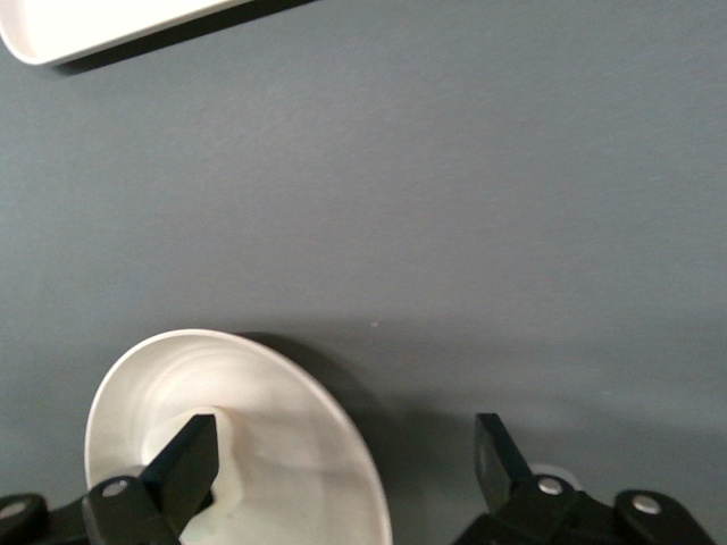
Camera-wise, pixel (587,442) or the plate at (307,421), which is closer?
Pixel (587,442) is closer to the camera.
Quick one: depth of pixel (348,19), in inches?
8.3 in.
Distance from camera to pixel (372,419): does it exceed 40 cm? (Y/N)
N
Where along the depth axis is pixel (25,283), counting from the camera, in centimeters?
Roughly 31.0 cm from the viewpoint.
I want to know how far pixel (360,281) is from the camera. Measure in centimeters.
About 22.7 cm.
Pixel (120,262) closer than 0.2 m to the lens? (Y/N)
N
